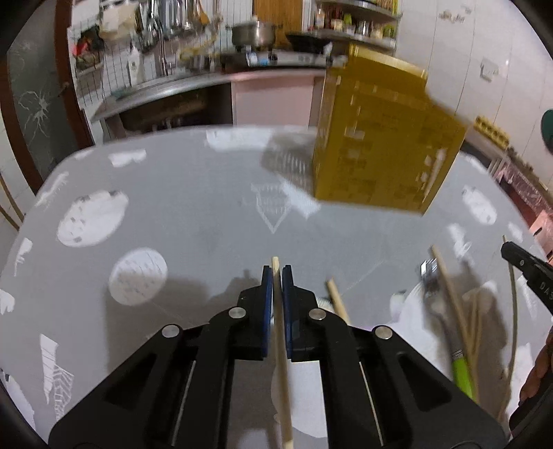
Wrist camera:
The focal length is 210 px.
How far into the scene is the spot at [136, 85], counting from the camera? Measure in cm. Reply in plain English.
The image puts the spot at [136, 85] at a depth of 85.0 cm.
How far into the scene is the perforated yellow plastic utensil holder at [384, 138], counting from the camera? Measure in cm. Reply in plain English.
The image puts the perforated yellow plastic utensil holder at [384, 138] at a depth of 16.9 cm.
How far into the scene is the spot at [264, 116], counting from the camera? Measure in cm. Reply in plain English.
The image puts the spot at [264, 116] at a depth of 105.0 cm.
How far into the scene is the spot at [437, 225], counting from the camera? Measure in cm. Reply in plain English.
The image puts the spot at [437, 225] at a depth of 21.5 cm.
How far into the scene is the spot at [246, 69], counting from the camera? Measure in cm. Reply in plain English.
The image puts the spot at [246, 69] at a depth of 84.3 cm.
How far into the scene is the spot at [240, 237], counting from the camera? Measure in cm. Reply in plain English.
The image puts the spot at [240, 237] at a depth of 19.1 cm.
How far back from the lens is the spot at [432, 75]? Measure in cm. Reply in plain English.
The distance from the camera to the spot at [432, 75] is 104.6 cm.
